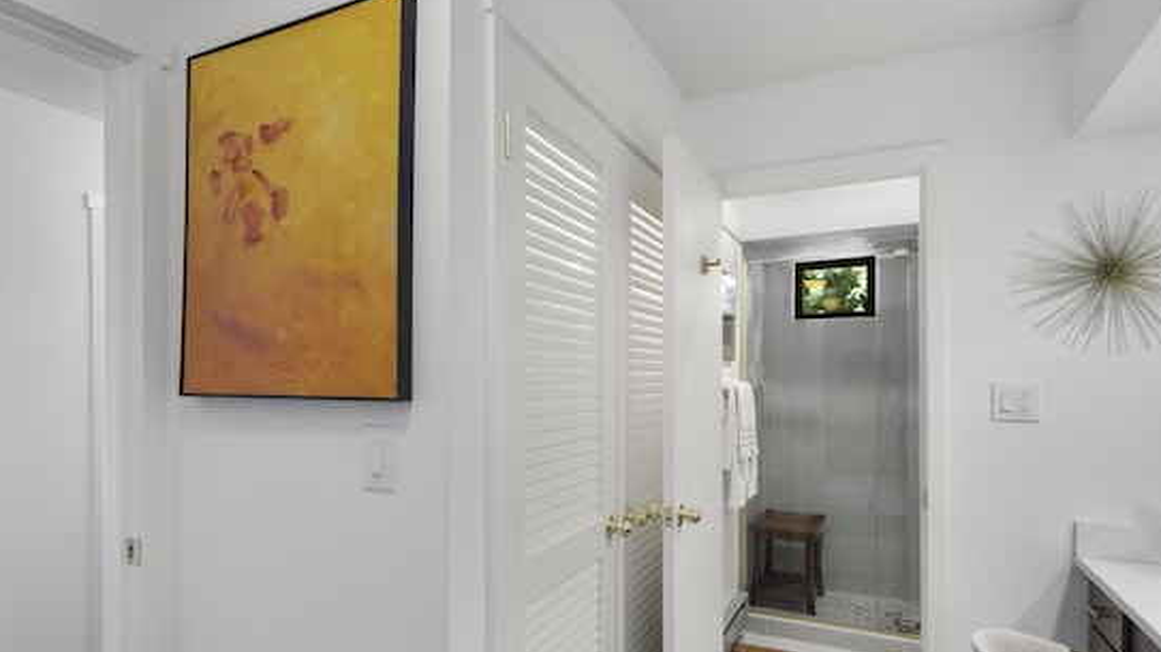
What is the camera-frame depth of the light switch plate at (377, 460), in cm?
125.4
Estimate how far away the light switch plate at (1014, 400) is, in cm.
221.7
